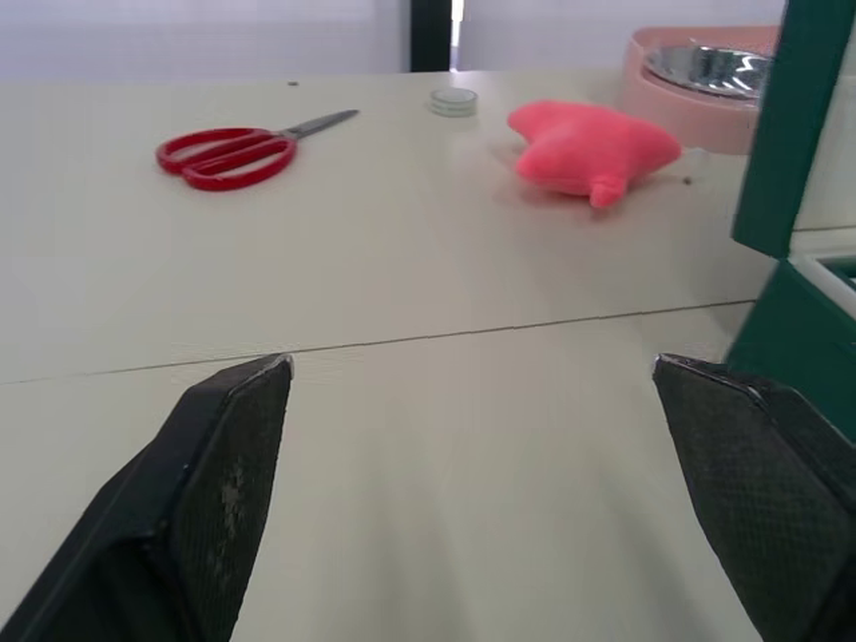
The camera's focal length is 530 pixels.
how long is the pink star-shaped toy near x=585, y=149
Measure in mm. Return JSON. -> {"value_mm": 101}
Tell me the distance from the camera to the pink star-shaped toy near x=585, y=149. Measure in mm. Return JSON. -> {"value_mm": 319}
